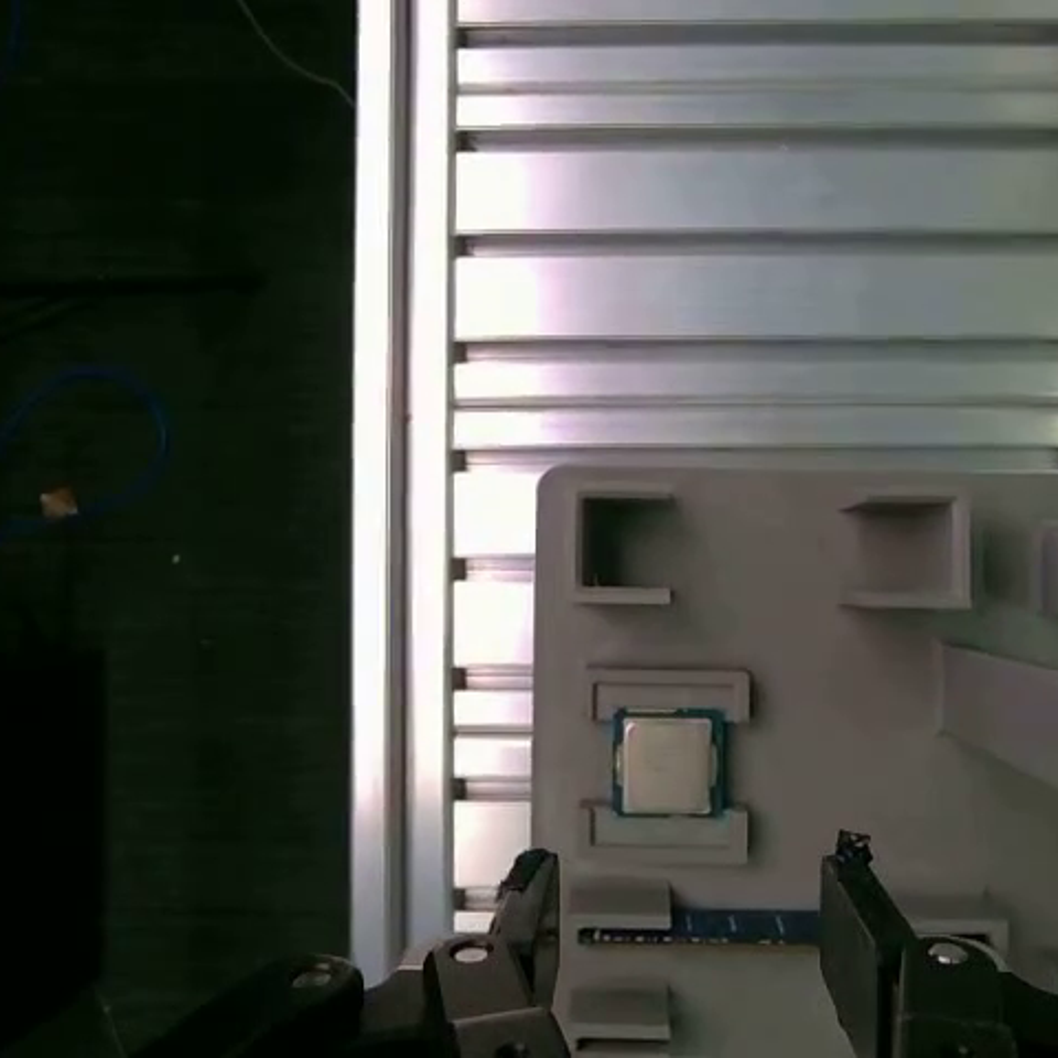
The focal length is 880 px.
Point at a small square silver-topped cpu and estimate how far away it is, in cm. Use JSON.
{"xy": [666, 765], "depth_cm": 29.8}
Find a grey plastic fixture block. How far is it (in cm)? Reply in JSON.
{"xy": [818, 640], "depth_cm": 31.2}
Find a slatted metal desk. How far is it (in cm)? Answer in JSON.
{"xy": [884, 287], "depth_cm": 32.3}
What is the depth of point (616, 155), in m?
0.327
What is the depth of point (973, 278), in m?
0.323
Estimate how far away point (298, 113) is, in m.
1.206
